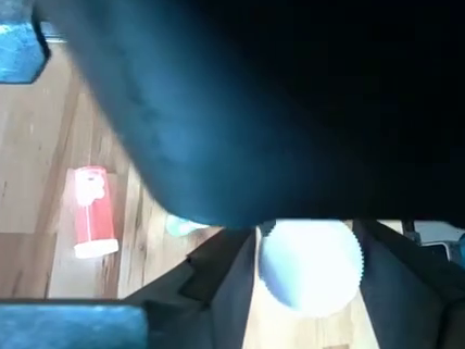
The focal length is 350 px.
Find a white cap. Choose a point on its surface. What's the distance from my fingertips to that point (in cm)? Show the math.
Where the fingertips would meet: at (310, 231), depth ~ 11.0 cm
White cap: at (311, 254), depth ~ 8.8 cm
Ahead = object depth - fingertip depth = 8.8 - 11.0 = -2.2 cm
Right of the fingertips ~ -0.2 cm
Down from the fingertips ~ 0.2 cm
Distance = sqrt(ahead**2 + right**2 + down**2) = sqrt((-2.2)**2 + (-0.2)**2 + 0.2**2) = 2.2 cm
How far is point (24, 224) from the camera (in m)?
0.24
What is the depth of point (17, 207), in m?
0.24
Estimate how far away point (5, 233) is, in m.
0.24
